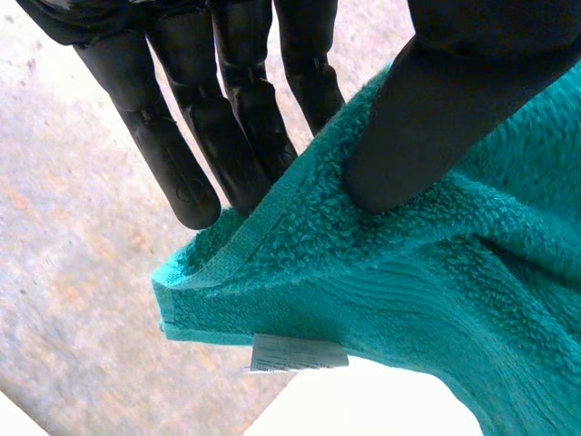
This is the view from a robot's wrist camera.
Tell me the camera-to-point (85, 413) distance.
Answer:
61.5 centimeters, roughly.
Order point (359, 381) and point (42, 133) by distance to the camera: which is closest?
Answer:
It's point (359, 381).
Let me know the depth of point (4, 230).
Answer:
60.8 centimeters.
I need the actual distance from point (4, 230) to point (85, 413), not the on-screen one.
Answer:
~34.7 centimeters
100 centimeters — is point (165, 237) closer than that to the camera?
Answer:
yes
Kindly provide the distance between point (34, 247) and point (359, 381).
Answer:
Around 59.3 centimeters.
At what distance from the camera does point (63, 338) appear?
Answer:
About 61.6 centimeters.
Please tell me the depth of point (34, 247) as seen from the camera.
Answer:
The camera is 61.7 centimeters from point (34, 247).
